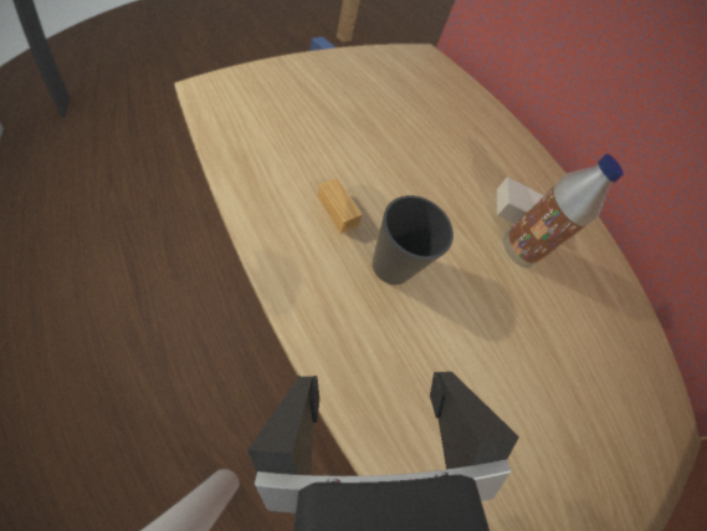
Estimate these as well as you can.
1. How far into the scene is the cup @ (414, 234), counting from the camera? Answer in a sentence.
The cup @ (414, 234) sits 34.5 cm from the camera.
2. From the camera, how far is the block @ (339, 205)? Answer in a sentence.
The z-distance from the camera to the block @ (339, 205) is 35.9 cm.
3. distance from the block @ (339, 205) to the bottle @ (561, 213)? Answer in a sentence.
The straight-line distance between the block @ (339, 205) and the bottle @ (561, 213) is 25.8 cm.
